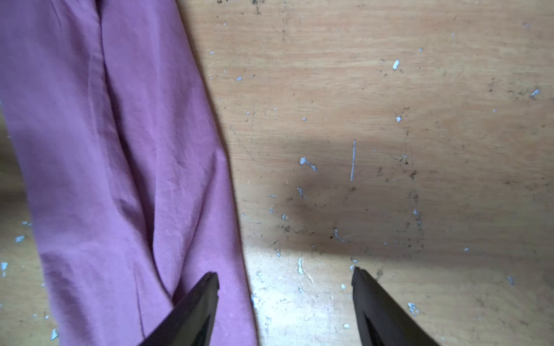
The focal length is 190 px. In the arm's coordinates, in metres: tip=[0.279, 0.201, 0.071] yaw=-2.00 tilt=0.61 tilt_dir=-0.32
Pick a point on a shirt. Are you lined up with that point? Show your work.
Shirt: pixel (120, 150)
Spot straight below the gripper: (285, 250)
Offset right in the picture ≈ -0.137 m
Offset up in the picture ≈ 0.074 m
Picture right, in the arm's axes = (cos(yaw), sin(yaw)) = (cos(-2.00), sin(-2.00)) = (-0.416, -0.909)
Picture up, in the arm's axes = (-sin(yaw), cos(yaw)) = (0.909, -0.416)
Move = offset right * picture right + offset up * picture up = -0.137 * (-0.416, -0.909) + 0.074 * (0.909, -0.416) = (0.124, 0.094) m
Target = tip + move = (0.279, 0.201) + (0.124, 0.094) = (0.403, 0.295) m
Length of the move = sqrt(0.124^2 + 0.094^2) = 0.156 m
Lined up (within 0.02 m)? 0.156 >= 0.02, so no
